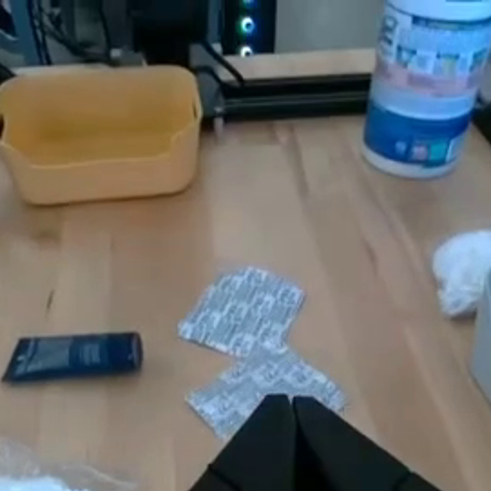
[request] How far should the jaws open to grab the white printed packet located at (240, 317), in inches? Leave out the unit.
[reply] 3.2
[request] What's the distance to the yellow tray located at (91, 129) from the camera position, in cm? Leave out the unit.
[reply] 66.2
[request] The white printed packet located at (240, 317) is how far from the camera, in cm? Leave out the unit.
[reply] 48.5
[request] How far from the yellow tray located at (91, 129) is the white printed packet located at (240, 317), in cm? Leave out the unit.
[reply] 32.5
